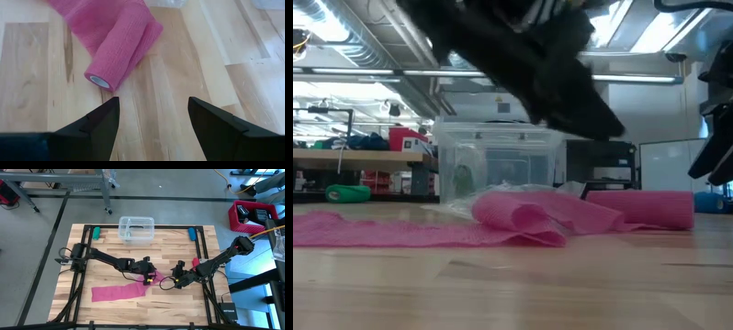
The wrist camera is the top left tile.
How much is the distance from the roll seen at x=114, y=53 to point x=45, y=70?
About 0.081 m.

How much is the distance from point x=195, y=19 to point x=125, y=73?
About 0.142 m.

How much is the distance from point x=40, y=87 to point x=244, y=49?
About 0.271 m.

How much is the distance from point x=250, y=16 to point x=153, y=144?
About 0.264 m.

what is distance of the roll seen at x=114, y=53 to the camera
0.132 m or so.

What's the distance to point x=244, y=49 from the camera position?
Roughly 0.212 m from the viewpoint.

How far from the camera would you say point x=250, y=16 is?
Looks like 0.242 m.

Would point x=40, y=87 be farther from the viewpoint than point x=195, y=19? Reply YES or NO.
NO

